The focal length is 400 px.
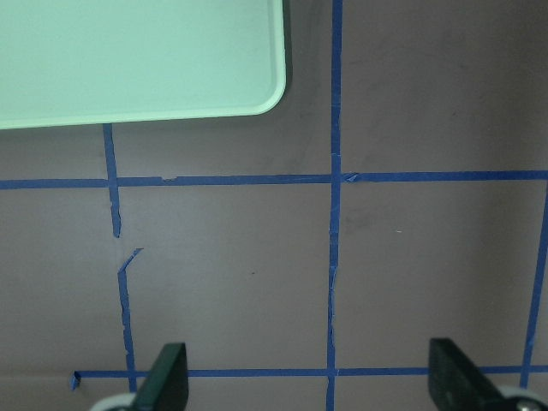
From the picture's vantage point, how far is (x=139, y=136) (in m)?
0.419

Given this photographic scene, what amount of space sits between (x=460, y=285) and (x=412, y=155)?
0.164 m

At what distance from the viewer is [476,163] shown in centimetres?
42.5

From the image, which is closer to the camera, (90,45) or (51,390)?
(90,45)

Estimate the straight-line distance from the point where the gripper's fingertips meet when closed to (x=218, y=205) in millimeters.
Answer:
292

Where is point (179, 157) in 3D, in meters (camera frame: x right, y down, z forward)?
(-0.102, -0.052, 0.425)

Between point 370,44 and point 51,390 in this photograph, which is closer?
point 370,44

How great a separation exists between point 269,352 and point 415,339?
0.175 meters

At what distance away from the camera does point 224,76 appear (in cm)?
40.4

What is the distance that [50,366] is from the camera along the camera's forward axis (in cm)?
48.3

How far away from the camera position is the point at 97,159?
425 mm

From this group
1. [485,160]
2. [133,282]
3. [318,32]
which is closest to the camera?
[318,32]

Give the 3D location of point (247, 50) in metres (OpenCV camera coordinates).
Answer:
(-0.027, -0.157, 0.398)

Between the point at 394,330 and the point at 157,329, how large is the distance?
281 millimetres

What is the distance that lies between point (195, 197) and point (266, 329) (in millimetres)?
177

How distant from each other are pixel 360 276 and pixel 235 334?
0.162 meters

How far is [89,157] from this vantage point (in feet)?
1.392

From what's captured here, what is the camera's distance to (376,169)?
1.401 feet

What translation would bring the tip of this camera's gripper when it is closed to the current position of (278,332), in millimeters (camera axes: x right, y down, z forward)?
(-8, 91, 311)

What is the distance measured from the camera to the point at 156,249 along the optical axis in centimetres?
44.8

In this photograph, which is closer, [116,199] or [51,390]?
[116,199]

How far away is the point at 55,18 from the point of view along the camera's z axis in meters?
0.391

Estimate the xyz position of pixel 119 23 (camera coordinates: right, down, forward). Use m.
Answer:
(-0.154, -0.182, 0.392)

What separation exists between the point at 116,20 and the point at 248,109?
0.157 metres

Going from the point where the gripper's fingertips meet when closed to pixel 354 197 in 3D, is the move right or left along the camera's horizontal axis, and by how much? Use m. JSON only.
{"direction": "right", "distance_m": 0.075}

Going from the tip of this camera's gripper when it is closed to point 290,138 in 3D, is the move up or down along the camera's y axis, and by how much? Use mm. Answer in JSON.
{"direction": "up", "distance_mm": 130}

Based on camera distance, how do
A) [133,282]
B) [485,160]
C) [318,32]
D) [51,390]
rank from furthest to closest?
1. [51,390]
2. [133,282]
3. [485,160]
4. [318,32]
